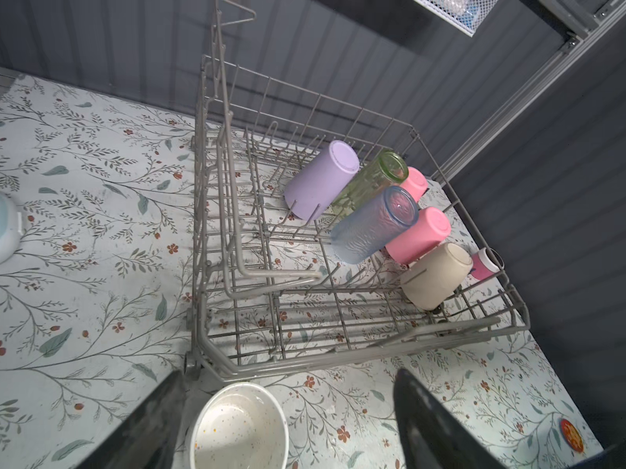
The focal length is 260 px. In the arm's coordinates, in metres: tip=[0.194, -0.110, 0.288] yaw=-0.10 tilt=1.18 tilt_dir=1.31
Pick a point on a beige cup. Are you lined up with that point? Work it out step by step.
Beige cup: at (438, 272)
Where the gripper would land, going straight down: (199, 439)
Offset right in the image ≈ 0.333 m
Offset up in the image ≈ 0.207 m
Image right, in the arm's axes = (cos(yaw), sin(yaw)) = (cos(-0.10), sin(-0.10)) = (0.995, -0.100)
Image up, in the arm's axes = (-sin(yaw), cos(yaw)) = (0.100, 0.995)
Move = offset right × image right + offset up × image up = 0.333 × (0.995, -0.100) + 0.207 × (0.100, 0.995) = (0.352, 0.173) m
New position = tip + move = (0.194, -0.110) + (0.352, 0.173) = (0.546, 0.063) m
Length of the move = √(0.352² + 0.173²) = 0.392 m
Lined up (within 0.02 m)? 0.392 ≥ 0.02, so no
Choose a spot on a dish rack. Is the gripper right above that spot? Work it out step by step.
Dish rack: at (290, 311)
Where the gripper would land, going straight down: (199, 439)
Offset right in the image ≈ 0.114 m
Offset up in the image ≈ 0.159 m
Image right, in the arm's axes = (cos(yaw), sin(yaw)) = (cos(-0.10), sin(-0.10)) = (0.995, -0.100)
Image up, in the arm's axes = (-sin(yaw), cos(yaw)) = (0.100, 0.995)
Move = offset right × image right + offset up × image up = 0.114 × (0.995, -0.100) + 0.159 × (0.100, 0.995) = (0.129, 0.147) m
New position = tip + move = (0.194, -0.110) + (0.129, 0.147) = (0.323, 0.037) m
Length of the move = √(0.129² + 0.147²) = 0.196 m
Lined up (within 0.02 m)? 0.196 ≥ 0.02, so no
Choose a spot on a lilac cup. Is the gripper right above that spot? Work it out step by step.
Lilac cup: at (321, 179)
Where the gripper would land, going straight down: (199, 439)
Offset right in the image ≈ 0.117 m
Offset up in the image ≈ 0.315 m
Image right, in the arm's axes = (cos(yaw), sin(yaw)) = (cos(-0.10), sin(-0.10)) = (0.995, -0.100)
Image up, in the arm's axes = (-sin(yaw), cos(yaw)) = (0.100, 0.995)
Move = offset right × image right + offset up × image up = 0.117 × (0.995, -0.100) + 0.315 × (0.100, 0.995) = (0.148, 0.302) m
New position = tip + move = (0.194, -0.110) + (0.148, 0.302) = (0.342, 0.192) m
Length of the move = √(0.148² + 0.302²) = 0.336 m
Lined up (within 0.02 m)? 0.336 ≥ 0.02, so no
